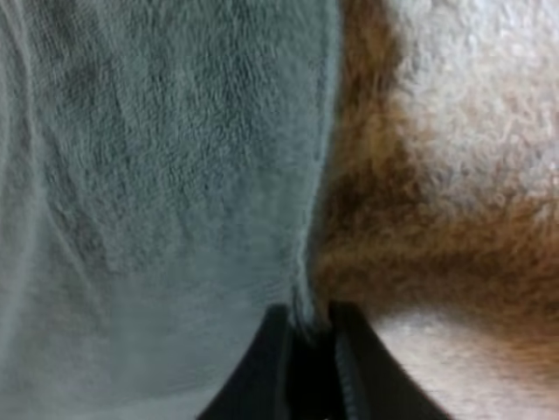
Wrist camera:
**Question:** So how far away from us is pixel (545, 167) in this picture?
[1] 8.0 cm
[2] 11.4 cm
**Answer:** 2

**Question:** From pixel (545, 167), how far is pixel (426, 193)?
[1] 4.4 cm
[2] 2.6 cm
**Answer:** 2

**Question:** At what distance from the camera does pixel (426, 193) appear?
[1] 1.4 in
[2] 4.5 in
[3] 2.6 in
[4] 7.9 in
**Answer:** 2

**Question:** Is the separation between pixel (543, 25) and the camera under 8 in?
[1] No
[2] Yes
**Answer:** 2

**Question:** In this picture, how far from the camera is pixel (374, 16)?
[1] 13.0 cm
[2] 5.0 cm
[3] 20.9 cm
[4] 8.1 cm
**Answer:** 1

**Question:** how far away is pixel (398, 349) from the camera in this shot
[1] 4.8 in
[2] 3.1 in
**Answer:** 1

